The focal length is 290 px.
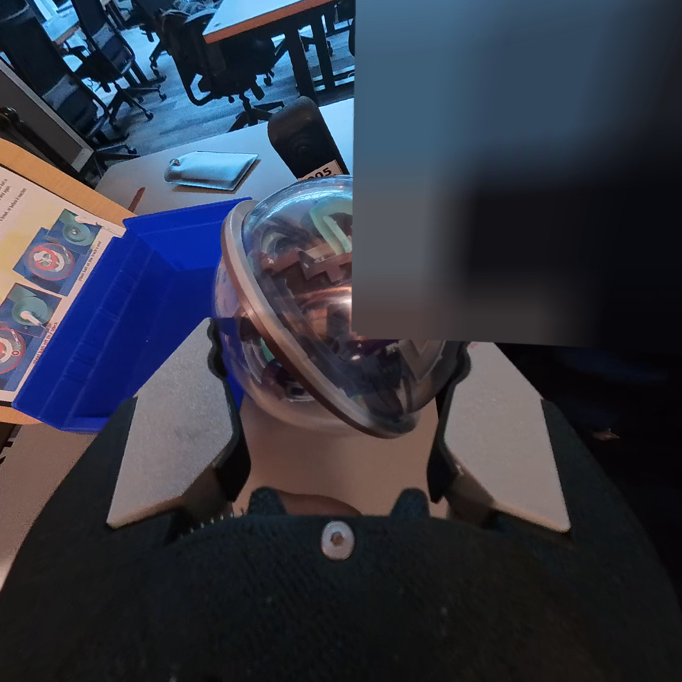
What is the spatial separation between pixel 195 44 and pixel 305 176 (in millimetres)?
2067

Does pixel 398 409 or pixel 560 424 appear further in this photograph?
pixel 398 409

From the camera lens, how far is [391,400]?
118 millimetres

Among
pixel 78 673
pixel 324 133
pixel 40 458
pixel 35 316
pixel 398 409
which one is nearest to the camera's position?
pixel 78 673

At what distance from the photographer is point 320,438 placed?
31.4 cm

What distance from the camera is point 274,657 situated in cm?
3.8

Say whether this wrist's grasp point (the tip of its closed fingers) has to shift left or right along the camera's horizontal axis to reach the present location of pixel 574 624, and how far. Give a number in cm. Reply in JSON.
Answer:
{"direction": "right", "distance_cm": 3.4}

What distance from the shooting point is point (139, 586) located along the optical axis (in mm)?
45

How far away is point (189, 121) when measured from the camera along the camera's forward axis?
2731mm

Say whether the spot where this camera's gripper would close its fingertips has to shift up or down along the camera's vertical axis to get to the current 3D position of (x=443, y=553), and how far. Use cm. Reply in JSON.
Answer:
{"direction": "down", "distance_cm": 5.1}

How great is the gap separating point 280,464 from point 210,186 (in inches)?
22.86

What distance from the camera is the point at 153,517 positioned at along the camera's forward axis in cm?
5.7

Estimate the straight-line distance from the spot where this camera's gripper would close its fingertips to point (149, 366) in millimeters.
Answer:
384

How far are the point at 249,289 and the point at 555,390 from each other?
0.327 meters

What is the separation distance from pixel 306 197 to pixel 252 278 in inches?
2.29

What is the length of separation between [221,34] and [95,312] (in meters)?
1.639

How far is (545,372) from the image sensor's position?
314mm

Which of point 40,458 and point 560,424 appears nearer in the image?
point 560,424

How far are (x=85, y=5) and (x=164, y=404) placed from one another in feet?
13.832

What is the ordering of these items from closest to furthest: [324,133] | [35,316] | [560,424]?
1. [560,424]
2. [324,133]
3. [35,316]

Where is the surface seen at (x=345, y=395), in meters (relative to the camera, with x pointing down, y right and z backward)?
(0.021, 0.002, -0.107)

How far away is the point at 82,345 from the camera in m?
0.358

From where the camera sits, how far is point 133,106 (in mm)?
3232

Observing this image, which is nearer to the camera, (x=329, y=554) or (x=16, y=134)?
(x=329, y=554)

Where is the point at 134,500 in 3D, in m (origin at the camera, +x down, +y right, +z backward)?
(0.033, -0.043, -0.059)

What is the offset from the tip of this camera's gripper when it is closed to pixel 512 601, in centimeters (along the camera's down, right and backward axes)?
(5.4, 2.6, 10.9)

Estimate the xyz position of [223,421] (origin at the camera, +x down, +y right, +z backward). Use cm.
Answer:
(2.1, -3.1, -7.6)
